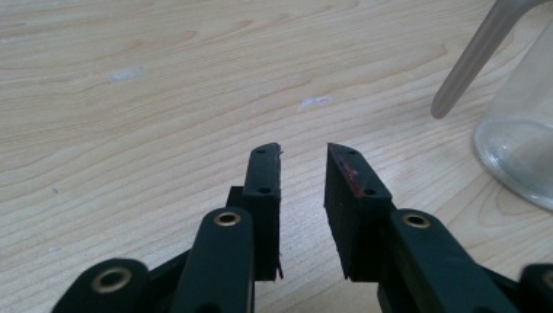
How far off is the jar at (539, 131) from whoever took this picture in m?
around 0.15 metres
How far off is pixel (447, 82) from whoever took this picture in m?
around 0.16 metres
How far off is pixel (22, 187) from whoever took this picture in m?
around 0.15 metres
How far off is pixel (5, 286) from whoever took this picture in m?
around 0.12 metres
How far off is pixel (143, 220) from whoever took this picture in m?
around 0.14 metres
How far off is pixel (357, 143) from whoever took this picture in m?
around 0.18 metres
